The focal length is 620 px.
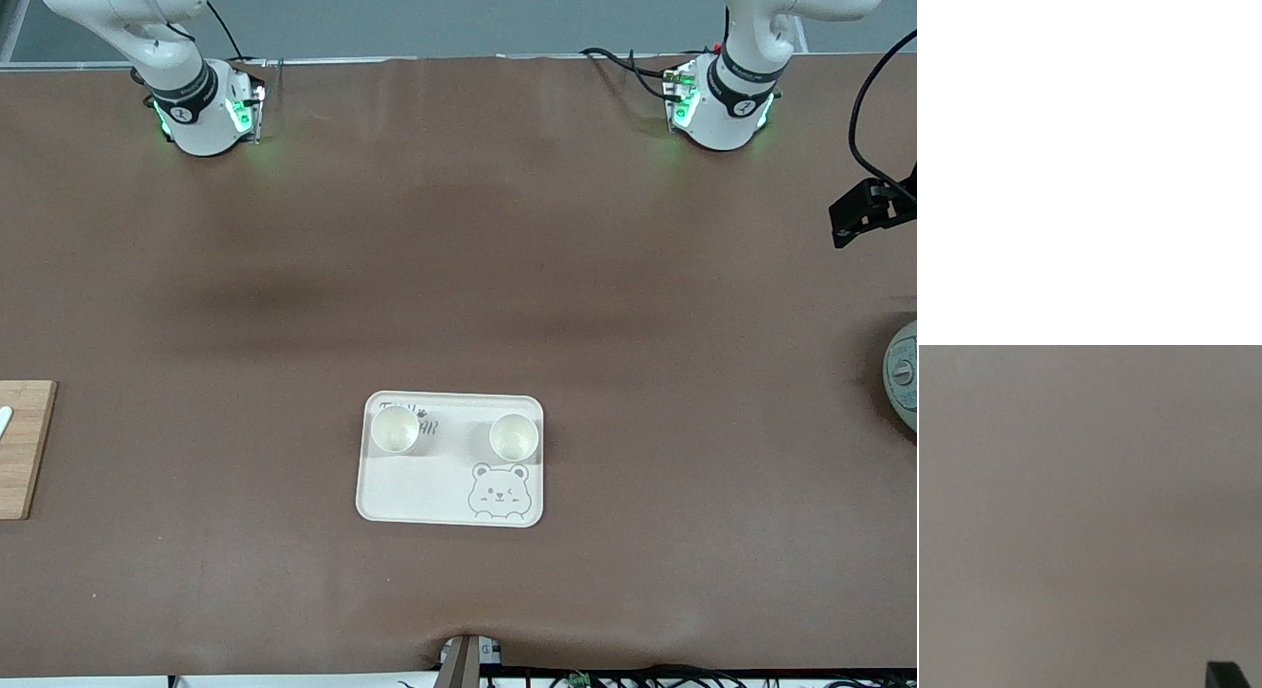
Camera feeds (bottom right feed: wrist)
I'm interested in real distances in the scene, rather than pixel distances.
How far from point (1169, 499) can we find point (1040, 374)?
6.95 inches

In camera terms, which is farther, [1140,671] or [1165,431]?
[1140,671]

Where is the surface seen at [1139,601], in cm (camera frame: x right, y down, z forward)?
(4.9, 8.6, 64.8)

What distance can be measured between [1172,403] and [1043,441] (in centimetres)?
13.0

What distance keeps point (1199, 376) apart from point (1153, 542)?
17.1cm

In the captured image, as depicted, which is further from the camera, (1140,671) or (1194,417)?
(1140,671)

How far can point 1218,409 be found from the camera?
0.588 m

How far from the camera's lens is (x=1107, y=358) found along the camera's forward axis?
1.890 feet

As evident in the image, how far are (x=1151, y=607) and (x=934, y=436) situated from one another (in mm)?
283

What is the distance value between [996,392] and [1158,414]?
158 mm

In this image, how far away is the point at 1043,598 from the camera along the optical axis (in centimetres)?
65.1

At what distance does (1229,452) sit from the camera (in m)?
0.600

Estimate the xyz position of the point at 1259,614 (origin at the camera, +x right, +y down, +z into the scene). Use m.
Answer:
(0.172, 0.098, 0.649)

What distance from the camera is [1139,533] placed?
0.626m

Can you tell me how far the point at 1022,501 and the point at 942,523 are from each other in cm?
8.8

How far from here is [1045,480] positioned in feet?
2.011

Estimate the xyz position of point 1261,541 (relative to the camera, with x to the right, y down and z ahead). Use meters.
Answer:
(0.169, 0.023, 0.626)

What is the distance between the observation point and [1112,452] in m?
0.603

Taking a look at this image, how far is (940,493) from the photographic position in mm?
620

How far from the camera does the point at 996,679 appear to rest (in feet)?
2.231
